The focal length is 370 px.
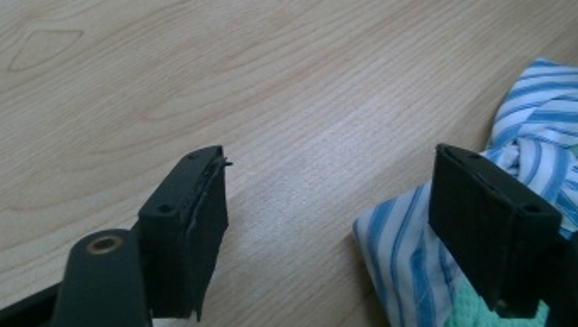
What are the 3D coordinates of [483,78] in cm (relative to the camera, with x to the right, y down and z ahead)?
(8.5, -3.7, 15.8)

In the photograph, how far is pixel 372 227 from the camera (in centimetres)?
10.1

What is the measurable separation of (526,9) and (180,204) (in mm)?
189

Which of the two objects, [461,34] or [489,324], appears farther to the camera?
[461,34]

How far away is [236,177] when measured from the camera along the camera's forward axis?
13.5 cm

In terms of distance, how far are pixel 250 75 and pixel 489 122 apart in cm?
10.1

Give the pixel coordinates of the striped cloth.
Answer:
(556, 158)

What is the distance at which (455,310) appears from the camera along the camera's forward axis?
106mm

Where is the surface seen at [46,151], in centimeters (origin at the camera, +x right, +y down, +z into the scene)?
(-8.8, -0.4, 13.3)

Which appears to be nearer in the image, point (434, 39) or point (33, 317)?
point (33, 317)

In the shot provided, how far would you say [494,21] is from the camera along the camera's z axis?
6.68 inches

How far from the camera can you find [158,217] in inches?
2.70

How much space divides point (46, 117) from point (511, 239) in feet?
0.499

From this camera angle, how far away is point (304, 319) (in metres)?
0.122

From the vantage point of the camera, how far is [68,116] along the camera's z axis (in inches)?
5.43

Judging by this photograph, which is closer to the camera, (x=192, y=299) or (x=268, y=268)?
(x=192, y=299)

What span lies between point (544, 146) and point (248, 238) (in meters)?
0.105

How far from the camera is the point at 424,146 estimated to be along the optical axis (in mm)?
146
